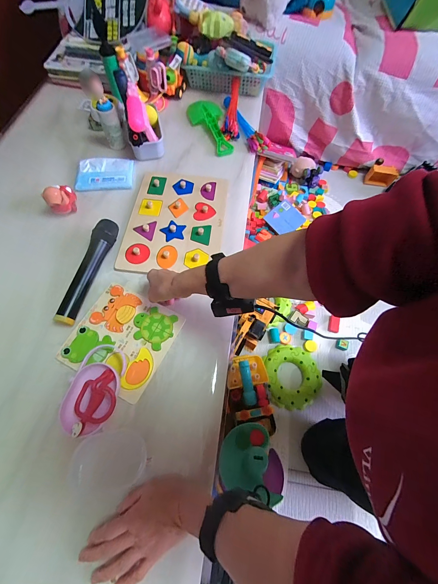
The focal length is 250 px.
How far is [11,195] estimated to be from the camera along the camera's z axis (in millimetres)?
622

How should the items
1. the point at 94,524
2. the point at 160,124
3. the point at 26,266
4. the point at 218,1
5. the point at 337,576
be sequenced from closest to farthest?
the point at 337,576 < the point at 94,524 < the point at 26,266 < the point at 160,124 < the point at 218,1

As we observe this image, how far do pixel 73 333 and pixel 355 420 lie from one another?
469 millimetres

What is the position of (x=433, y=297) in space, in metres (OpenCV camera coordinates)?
(0.155, 0.004, 0.182)

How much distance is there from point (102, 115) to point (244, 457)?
86.9cm

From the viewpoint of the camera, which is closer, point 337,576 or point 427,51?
point 337,576

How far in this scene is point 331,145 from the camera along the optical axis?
1.076 m

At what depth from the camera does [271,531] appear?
0.244 m

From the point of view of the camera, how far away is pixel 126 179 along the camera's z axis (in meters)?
0.635

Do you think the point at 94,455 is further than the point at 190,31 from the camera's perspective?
No

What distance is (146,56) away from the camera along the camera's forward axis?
0.694 metres

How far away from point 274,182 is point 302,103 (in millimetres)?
287

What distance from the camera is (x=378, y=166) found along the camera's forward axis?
1.087 m

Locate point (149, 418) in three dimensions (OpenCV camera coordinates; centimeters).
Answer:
(-11.6, 21.1, 42.1)

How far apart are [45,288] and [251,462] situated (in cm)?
57.3

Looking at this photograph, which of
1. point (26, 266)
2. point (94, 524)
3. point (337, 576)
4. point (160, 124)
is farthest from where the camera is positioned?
point (160, 124)

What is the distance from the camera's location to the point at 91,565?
1.120 ft

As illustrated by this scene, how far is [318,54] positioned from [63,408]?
47.59 inches

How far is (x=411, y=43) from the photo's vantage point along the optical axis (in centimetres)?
83.6

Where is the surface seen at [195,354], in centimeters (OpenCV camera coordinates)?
(-4.6, 12.0, 48.3)

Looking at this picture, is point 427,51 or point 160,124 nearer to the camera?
point 160,124

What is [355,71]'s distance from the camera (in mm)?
860

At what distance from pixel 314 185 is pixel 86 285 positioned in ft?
3.319
